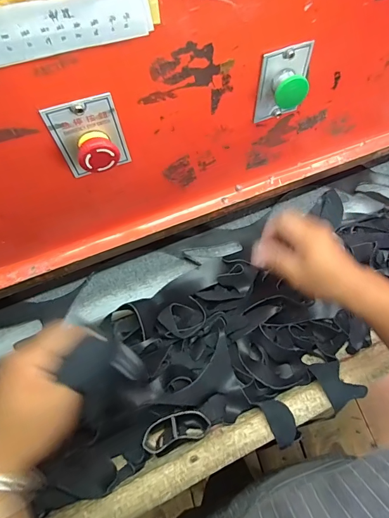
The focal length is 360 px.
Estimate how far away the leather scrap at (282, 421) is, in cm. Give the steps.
Edges: (269, 399), (291, 445)
Physical size: about 6.2 cm
Apparent size = sqrt((291 - 269)^2 + (445 - 399)^2) = 51 px
Depth = focal length * physical size / apparent size = 360 * 6.2 / 51 = 43.8 cm
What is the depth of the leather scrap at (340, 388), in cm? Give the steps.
Edges: (311, 364), (340, 410)
Physical size: about 7.0 cm
Apparent size = sqrt((340 - 311)^2 + (410 - 364)^2) = 54 px
Depth = focal length * physical size / apparent size = 360 * 7.0 / 54 = 46.7 cm
